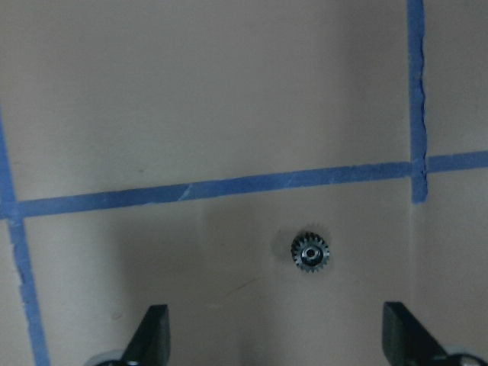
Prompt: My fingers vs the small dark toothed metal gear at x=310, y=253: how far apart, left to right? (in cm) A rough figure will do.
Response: right: 3cm

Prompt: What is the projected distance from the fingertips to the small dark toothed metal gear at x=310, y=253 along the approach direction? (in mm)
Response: approx. 55mm

